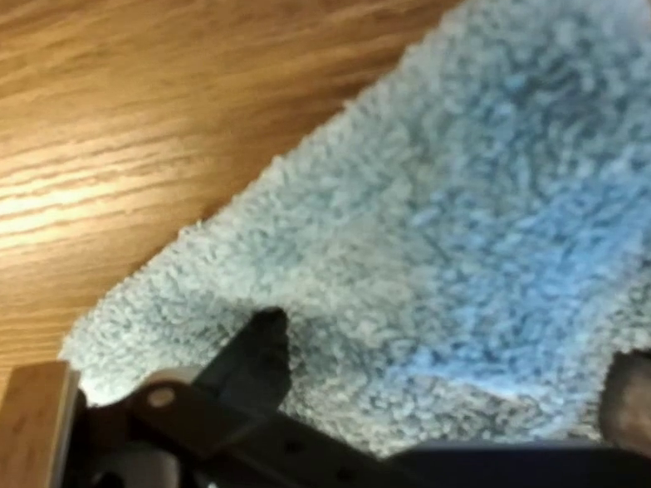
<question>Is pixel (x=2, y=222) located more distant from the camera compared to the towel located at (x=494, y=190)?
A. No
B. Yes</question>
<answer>B.</answer>
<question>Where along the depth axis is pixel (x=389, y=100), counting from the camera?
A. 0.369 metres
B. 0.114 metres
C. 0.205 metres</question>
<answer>B.</answer>
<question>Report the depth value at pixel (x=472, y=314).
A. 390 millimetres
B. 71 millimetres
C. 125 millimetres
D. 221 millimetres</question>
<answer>C.</answer>
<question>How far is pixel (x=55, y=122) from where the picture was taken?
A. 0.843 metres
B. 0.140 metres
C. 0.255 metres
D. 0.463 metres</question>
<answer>B.</answer>
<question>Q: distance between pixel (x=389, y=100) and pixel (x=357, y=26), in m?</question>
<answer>0.015 metres</answer>
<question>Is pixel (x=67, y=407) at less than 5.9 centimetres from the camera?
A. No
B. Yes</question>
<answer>A.</answer>
